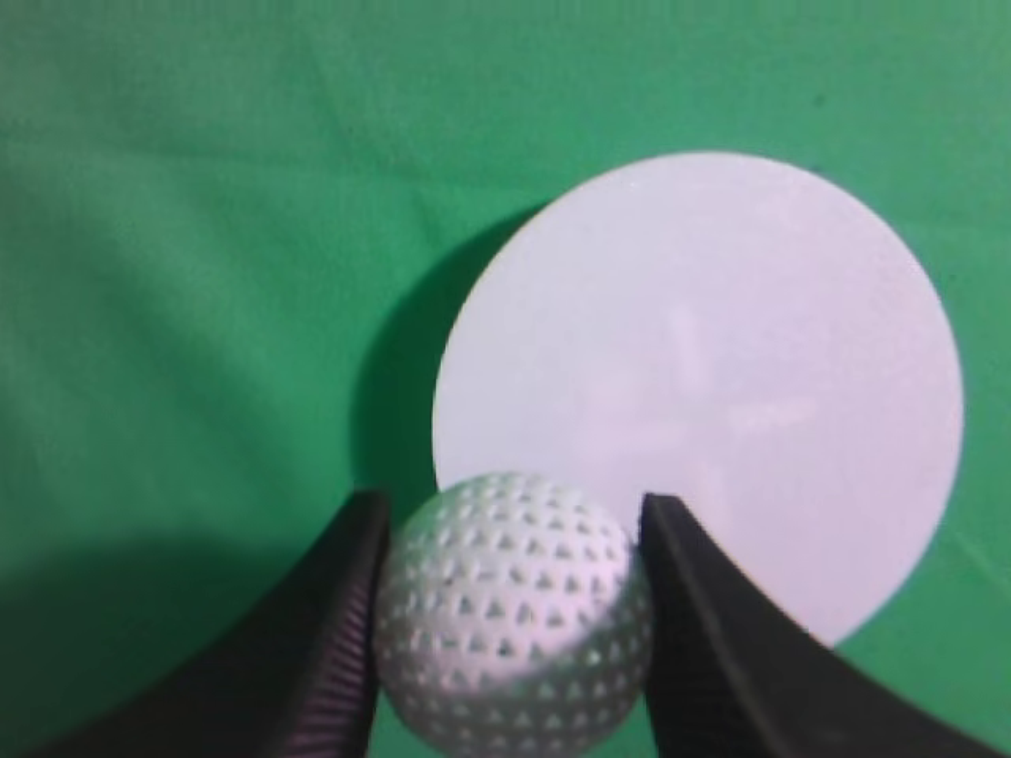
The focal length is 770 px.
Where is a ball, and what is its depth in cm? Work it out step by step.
Location: (514, 608)
Edge pixels: (378, 615), (650, 615)
Apparent size = 650 - 378 = 272 px
Real size ≈ 3.4 cm
Depth = focal length * real size / apparent size = 770 * 3.4 / 272 = 9.6 cm
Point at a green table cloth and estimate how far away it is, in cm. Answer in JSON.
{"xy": [188, 283], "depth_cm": 20.0}
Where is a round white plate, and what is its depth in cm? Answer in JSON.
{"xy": [727, 362], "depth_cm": 17.8}
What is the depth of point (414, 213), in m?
0.192
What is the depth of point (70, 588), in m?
0.207
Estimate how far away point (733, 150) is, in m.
0.185
